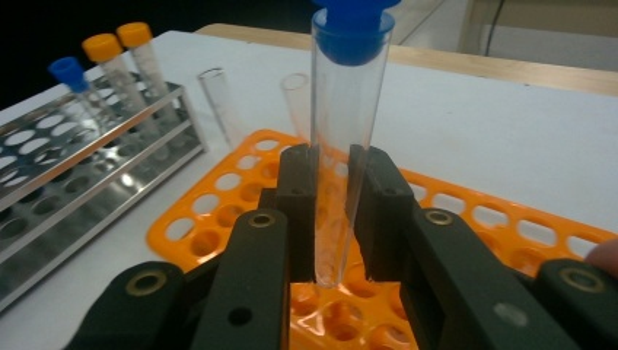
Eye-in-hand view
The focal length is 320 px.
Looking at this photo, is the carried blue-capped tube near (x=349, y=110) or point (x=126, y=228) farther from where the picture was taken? Point (x=126, y=228).
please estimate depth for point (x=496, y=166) 26.5 cm.
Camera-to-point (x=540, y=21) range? 123.9 cm.
